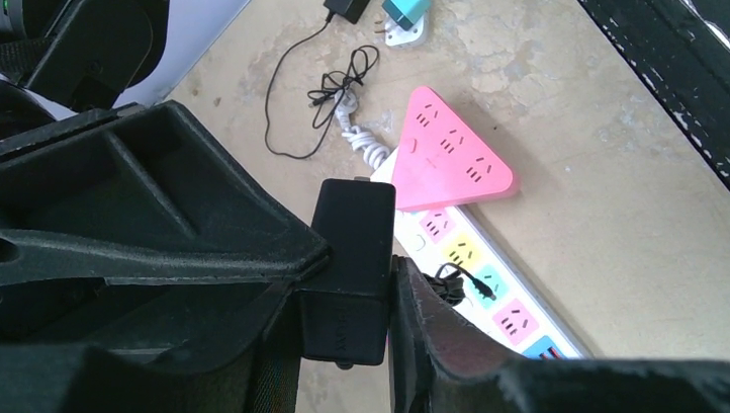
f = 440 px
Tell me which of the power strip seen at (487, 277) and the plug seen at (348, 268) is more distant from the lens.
power strip
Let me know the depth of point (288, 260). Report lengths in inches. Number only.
5
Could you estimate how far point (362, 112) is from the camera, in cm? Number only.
58
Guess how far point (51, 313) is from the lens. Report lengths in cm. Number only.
15
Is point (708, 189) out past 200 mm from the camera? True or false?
True
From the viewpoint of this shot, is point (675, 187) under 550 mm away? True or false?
True
